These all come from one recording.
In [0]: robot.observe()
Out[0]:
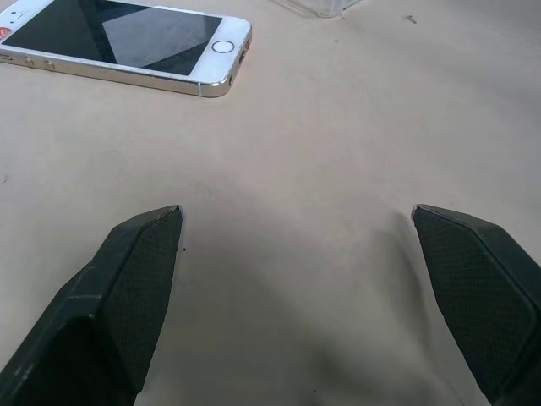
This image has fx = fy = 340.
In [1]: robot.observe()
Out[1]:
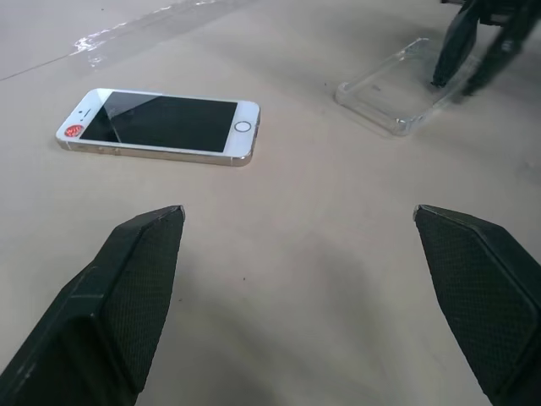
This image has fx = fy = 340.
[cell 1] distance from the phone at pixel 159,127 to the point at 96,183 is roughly 0.051 m
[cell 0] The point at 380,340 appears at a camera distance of 0.090 m.
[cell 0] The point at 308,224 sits 0.111 m from the camera.
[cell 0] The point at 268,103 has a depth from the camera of 0.145 m.
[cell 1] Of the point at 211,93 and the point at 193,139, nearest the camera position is the point at 193,139.
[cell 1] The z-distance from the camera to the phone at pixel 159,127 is 0.199 m.
